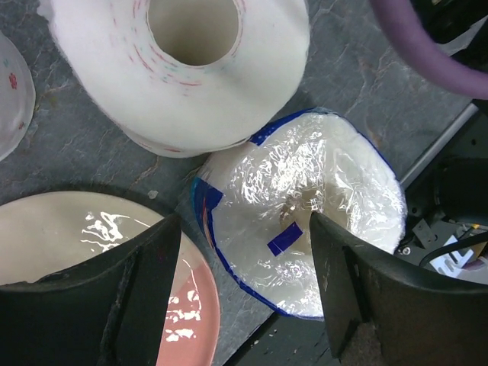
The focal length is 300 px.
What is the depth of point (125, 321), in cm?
8.3
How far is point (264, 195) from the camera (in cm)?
14.3
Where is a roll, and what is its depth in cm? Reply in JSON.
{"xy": [258, 190], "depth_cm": 14.2}
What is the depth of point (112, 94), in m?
0.120
